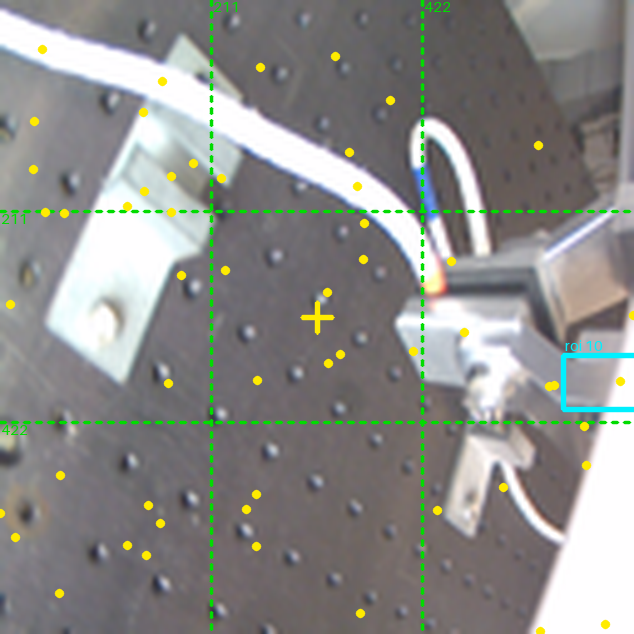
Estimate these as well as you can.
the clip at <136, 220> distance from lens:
0.16 m
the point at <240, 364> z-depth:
0.19 m
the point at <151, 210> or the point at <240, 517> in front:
the point at <151, 210>
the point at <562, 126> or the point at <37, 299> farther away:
the point at <562, 126>
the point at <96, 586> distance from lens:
0.15 m
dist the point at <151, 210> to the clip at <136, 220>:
0.02 m
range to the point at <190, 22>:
0.18 m
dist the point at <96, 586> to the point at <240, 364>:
0.08 m
